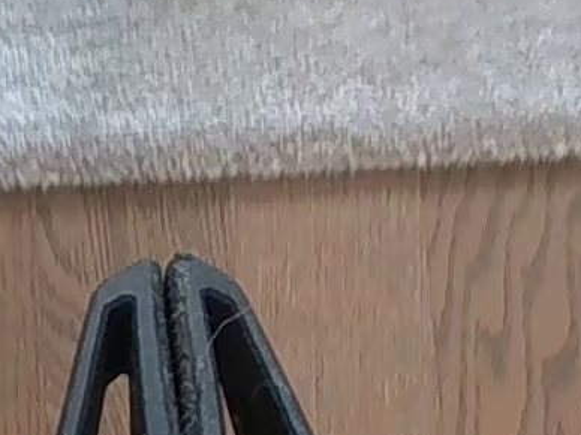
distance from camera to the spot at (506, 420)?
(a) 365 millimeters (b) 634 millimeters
(b) 634 millimeters
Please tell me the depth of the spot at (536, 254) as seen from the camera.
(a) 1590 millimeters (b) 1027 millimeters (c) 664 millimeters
(c) 664 millimeters
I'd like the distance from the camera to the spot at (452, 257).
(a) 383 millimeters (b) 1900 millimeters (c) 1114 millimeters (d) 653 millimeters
(d) 653 millimeters
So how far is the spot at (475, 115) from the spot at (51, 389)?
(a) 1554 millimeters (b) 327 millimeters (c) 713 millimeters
(b) 327 millimeters
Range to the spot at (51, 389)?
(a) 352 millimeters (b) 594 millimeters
(b) 594 millimeters
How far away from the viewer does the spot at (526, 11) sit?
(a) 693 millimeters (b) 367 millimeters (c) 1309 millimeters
(a) 693 millimeters
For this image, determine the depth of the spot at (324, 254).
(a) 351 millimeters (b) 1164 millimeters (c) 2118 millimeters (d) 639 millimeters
(d) 639 millimeters
